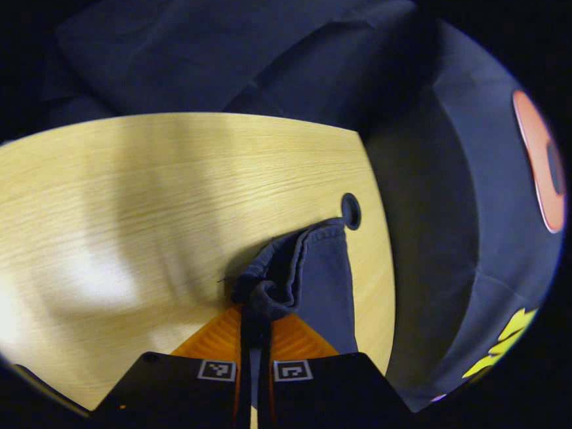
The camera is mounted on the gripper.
<question>Is the distance from the camera to the tabletop at column 117, row 197 greater than the distance to point column 259, row 234? Return a boolean.</question>
<answer>false</answer>
<question>How far does the camera sit from the jeans at column 311, row 275?</question>
<answer>8.1in</answer>
<question>Can you tell how far point column 276, row 166 is from the camera?</question>
<answer>8.5in</answer>
<question>Does the gap between the lens and point column 151, row 218 exceed 8in? Return a boolean.</question>
<answer>false</answer>
<question>I'd like the distance from the camera to point column 396, row 177.</question>
<answer>13.9in</answer>
